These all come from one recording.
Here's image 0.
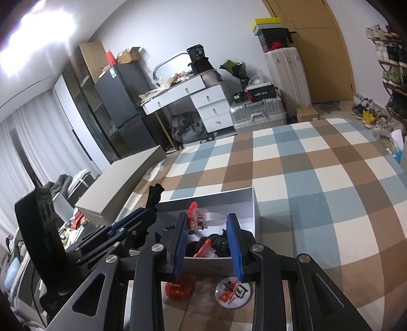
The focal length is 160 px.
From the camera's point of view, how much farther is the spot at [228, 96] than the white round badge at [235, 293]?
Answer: Around 1.34 m
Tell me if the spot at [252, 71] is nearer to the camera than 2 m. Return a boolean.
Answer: True
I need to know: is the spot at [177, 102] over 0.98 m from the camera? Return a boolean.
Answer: True
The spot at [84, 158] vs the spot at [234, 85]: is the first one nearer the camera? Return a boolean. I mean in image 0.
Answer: False
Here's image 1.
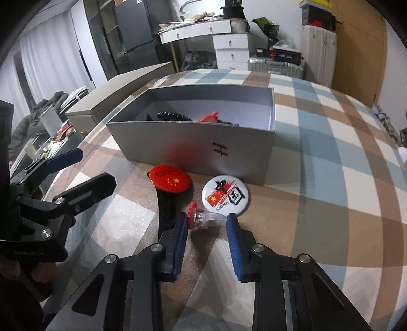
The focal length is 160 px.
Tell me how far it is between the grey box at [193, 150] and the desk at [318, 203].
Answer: Around 0.13 m
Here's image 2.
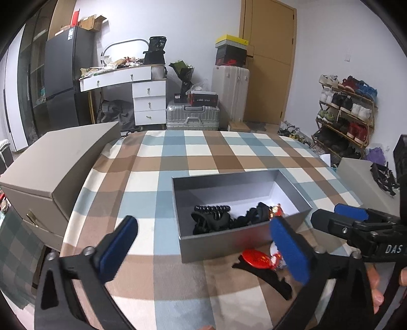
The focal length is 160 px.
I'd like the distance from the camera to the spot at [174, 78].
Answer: Around 1.60 m
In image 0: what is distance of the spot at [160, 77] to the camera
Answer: Around 1.47 m
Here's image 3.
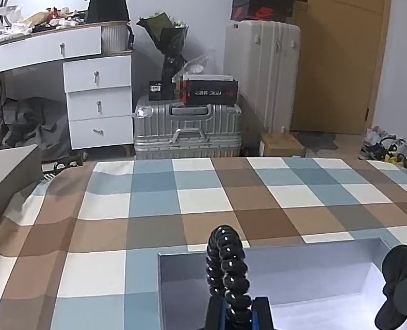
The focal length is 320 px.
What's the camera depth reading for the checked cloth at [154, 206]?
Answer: Around 0.39 m
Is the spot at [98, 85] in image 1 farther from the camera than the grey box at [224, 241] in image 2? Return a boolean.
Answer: True
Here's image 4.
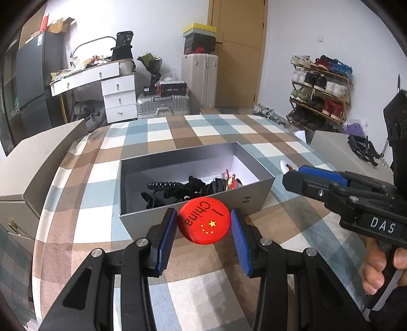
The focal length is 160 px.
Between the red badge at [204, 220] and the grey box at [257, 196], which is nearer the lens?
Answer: The red badge
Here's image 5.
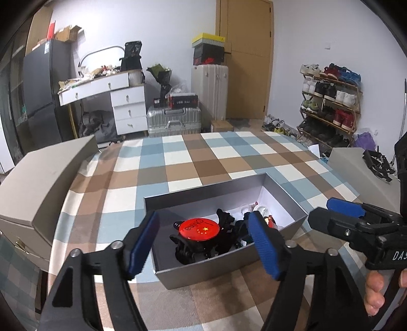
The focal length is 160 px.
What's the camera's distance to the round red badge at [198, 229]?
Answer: Around 0.16 m
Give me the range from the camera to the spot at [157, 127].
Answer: Around 1.27 m
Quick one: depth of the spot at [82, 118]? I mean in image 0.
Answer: Around 1.95 m
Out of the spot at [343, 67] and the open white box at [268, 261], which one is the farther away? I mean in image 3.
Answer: The spot at [343, 67]
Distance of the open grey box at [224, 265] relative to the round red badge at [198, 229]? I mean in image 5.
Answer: Around 0.05 m
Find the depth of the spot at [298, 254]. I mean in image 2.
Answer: Around 0.06 m
